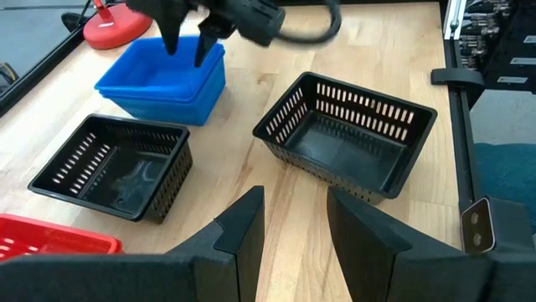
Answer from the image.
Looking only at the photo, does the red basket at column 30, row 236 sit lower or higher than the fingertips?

lower

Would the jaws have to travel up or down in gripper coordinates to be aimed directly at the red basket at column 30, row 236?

down

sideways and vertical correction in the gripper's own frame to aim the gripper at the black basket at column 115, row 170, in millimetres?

left 217 millimetres, down 89 millimetres

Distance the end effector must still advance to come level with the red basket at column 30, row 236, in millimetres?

about 126 millimetres

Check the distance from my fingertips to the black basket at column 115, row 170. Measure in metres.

about 0.330 metres

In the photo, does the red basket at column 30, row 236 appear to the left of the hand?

yes

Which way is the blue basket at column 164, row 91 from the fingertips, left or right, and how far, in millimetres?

left 140 millimetres

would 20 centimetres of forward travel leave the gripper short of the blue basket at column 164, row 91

yes

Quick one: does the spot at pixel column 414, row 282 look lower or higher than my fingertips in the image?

lower

